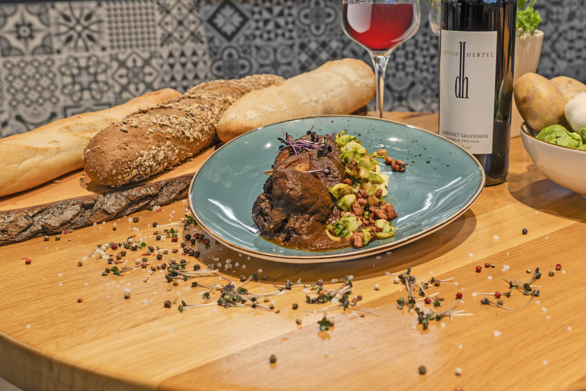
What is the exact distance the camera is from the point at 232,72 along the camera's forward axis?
3.18m

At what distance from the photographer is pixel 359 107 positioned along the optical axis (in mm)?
1606

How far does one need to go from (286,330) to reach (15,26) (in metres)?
2.55

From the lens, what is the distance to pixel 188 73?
3.14 metres

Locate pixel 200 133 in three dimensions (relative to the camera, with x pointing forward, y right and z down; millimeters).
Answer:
(1372, -181, -123)

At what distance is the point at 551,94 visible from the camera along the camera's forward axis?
1080mm

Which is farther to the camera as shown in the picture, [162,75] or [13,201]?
[162,75]

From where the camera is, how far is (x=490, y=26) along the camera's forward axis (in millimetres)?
992

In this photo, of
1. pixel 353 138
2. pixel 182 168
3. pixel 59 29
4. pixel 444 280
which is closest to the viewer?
pixel 444 280

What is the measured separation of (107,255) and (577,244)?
630mm

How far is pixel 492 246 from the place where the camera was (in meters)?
0.90

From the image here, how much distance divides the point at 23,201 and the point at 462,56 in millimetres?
708

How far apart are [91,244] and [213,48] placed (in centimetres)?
227

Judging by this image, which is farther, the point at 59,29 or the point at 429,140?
the point at 59,29

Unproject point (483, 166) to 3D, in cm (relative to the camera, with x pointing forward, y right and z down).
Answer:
(110, 31, -5)

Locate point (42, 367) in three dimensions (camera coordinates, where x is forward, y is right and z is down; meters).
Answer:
(0.69, -0.24, 0.17)

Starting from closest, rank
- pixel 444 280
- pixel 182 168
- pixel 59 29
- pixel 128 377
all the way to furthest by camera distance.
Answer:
pixel 128 377, pixel 444 280, pixel 182 168, pixel 59 29

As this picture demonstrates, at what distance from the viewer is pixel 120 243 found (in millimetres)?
976

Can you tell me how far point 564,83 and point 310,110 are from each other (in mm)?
524

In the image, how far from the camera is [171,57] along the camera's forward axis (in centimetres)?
309

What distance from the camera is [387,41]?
119cm

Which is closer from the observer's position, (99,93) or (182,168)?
(182,168)

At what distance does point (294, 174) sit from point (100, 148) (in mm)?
439
